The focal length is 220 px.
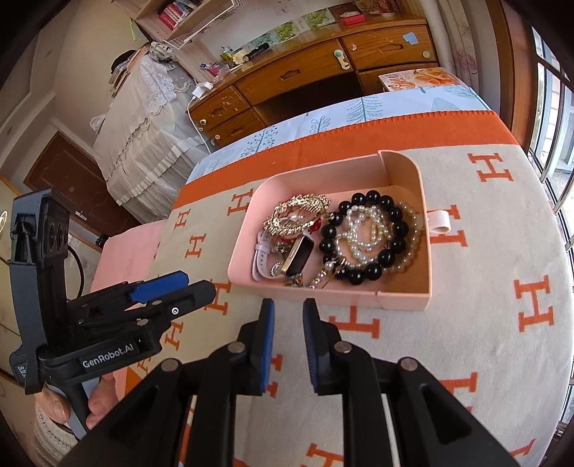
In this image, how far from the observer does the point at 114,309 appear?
141 millimetres

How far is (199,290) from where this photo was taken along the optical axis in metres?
0.15

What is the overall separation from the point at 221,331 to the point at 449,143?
14.17 inches

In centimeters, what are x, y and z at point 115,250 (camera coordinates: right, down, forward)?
(-115.2, 2.0, 113.5)

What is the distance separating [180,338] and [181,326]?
0.02m

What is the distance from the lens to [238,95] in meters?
0.81

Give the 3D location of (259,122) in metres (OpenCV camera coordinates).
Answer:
(-0.139, -0.614, 0.949)

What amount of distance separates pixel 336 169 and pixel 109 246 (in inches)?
72.01

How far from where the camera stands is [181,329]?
0.28 m

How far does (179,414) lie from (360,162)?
0.733 feet

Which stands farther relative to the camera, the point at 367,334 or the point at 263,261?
the point at 263,261

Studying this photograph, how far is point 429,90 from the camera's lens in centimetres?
24.2

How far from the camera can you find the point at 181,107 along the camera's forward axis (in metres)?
0.98

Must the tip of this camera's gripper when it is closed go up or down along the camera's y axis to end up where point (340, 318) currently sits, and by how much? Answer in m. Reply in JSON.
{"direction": "down", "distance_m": 0.025}

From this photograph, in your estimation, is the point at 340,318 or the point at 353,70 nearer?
the point at 340,318

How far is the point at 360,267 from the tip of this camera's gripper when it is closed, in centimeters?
8.0

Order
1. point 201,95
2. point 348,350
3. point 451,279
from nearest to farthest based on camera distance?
point 348,350
point 451,279
point 201,95

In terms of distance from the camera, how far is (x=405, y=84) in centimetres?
41.7

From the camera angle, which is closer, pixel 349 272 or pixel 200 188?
pixel 349 272

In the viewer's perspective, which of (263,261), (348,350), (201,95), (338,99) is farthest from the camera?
(201,95)

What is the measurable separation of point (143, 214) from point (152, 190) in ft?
1.97

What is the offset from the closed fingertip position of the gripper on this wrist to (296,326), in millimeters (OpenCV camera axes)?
(7, 38, 69)

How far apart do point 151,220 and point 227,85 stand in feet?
5.37

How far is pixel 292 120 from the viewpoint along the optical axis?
0.39 metres

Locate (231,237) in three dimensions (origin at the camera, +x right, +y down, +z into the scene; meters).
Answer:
(-0.081, -0.015, 0.307)

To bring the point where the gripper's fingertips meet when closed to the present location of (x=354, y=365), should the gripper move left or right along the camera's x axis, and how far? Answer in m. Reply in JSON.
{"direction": "right", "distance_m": 0.023}

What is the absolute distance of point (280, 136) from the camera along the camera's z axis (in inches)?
14.88
